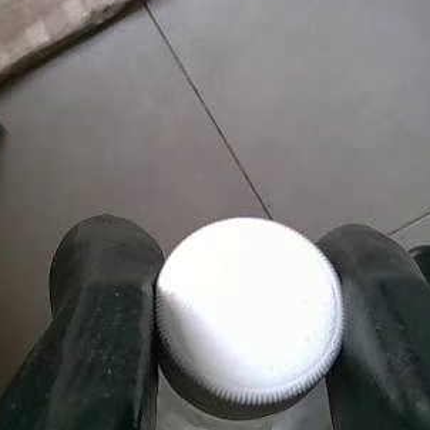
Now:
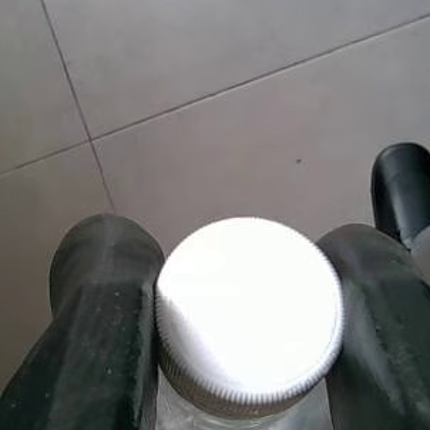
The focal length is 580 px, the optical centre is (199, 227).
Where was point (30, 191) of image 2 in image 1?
hidden
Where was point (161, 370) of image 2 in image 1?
on the gripper
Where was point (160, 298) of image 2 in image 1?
moved
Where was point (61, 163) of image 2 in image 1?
hidden
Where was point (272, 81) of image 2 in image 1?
out of view
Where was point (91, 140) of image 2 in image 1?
hidden
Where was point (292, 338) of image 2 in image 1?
moved
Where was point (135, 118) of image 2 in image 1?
hidden
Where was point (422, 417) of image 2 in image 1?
on the gripper
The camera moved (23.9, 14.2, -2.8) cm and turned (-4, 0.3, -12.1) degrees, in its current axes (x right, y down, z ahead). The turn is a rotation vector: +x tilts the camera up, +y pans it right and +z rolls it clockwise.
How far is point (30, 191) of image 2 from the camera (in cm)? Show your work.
Same point in image 1: hidden, so can't triangulate
Estimated depth ≈ 72.0 cm
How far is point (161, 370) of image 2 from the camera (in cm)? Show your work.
Same point in image 1: it moves with the camera, so can't triangulate
Estimated depth ≈ 8.5 cm
